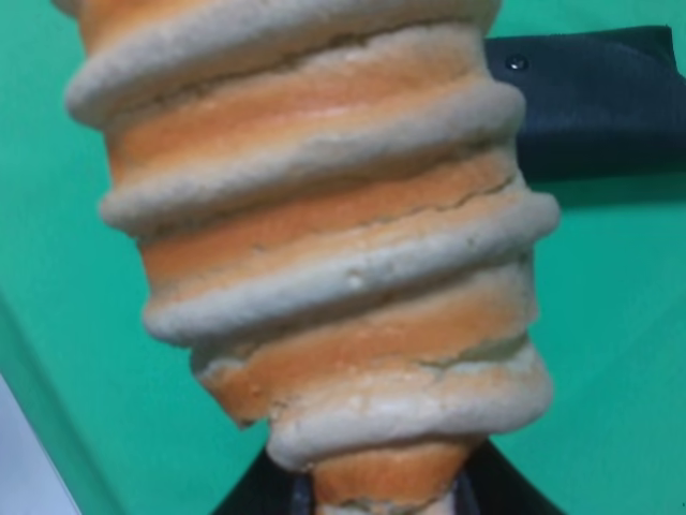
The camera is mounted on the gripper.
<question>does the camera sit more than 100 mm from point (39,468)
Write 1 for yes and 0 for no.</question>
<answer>1</answer>
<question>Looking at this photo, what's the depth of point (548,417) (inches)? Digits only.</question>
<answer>12.1</answer>
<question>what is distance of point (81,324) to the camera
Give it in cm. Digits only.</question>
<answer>29.7</answer>
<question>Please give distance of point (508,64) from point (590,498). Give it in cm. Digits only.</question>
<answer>20.0</answer>
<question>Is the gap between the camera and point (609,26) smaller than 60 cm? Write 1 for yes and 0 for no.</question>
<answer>1</answer>
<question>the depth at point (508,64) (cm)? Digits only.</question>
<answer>28.8</answer>
